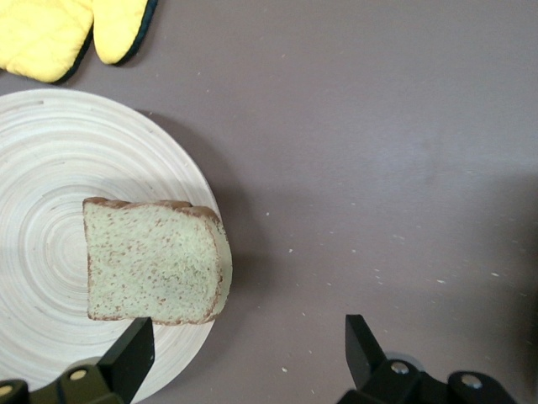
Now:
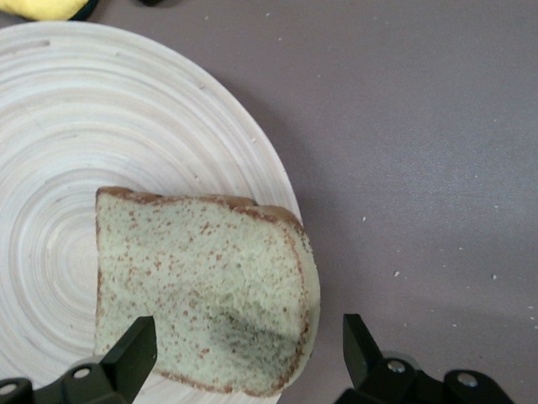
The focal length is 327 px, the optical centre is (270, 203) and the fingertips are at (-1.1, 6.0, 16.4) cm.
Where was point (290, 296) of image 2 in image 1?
[210, 260]
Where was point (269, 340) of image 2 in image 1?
[200, 288]
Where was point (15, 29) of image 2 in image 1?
[18, 94]
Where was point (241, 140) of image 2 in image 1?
[178, 165]
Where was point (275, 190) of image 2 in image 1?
[201, 195]
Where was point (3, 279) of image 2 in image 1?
[15, 267]
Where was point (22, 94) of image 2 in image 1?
[23, 136]
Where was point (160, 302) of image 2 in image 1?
[133, 272]
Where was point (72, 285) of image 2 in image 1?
[67, 268]
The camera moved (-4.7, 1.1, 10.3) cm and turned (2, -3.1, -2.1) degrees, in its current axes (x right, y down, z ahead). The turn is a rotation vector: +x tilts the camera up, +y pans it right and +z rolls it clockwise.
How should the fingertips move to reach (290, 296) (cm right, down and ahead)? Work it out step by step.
In image 1: (210, 260)
Lens distortion: small
With the camera's turn undone = (210, 260) rotated by (-2, 3.1, 2.1) degrees = (226, 269)
Disparity in x = 226 − 290 = -64 px
Pixels from centre = 226 − 270 = -44 px
Depth = (focal length × move right − pixels from centre × move ahead) / disparity = (327 × (-4.7) − (-44) × 10.3) / (-64) = (-1536.9 − (-453.2)) / (-64) = -1083.7 / (-64) = 16.9 cm
Right of the camera = (x − centre x) × depth / focal length = (290 − 270) × 16.9 / 327 = 1.0 cm
Down from the camera = (y − centre y) × depth / focal length = (296 − 203) × 16.9 / 327 = 4.8 cm
Offset = (right, down, depth) − fingertips = (1.0, 4.8, 16.9) − (-1.1, 6.0, 16.4) = (2.1, -1.2, 0.5) cm
Between the fingers? maybe
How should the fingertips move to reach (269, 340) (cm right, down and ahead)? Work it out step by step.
In image 1: (200, 288)
Lens distortion: small
With the camera's turn undone = (200, 288) rotated by (-2, 3.1, 2.1) degrees = (214, 297)
Disparity in x = 214 − 269 = -55 px
Pixels from centre = 214 − 270 = -56 px
Depth = (focal length × move right − pixels from centre × move ahead) / disparity = (327 × (-4.7) − (-56) × 10.3) / (-55) = (-1536.9 − (-576.8)) / (-55) = -960.1 / (-55) = 17.5 cm
Right of the camera = (x − centre x) × depth / focal length = (269 − 270) × 17.5 / 327 = -0.1 cm
Down from the camera = (y − centre y) × depth / focal length = (340 − 203) × 17.5 / 327 = 7.3 cm
Offset = (right, down, depth) − fingertips = (-0.1, 7.3, 17.5) − (-1.1, 6.0, 16.4) = (1.0, 1.3, 1.1) cm
Between the fingers? maybe
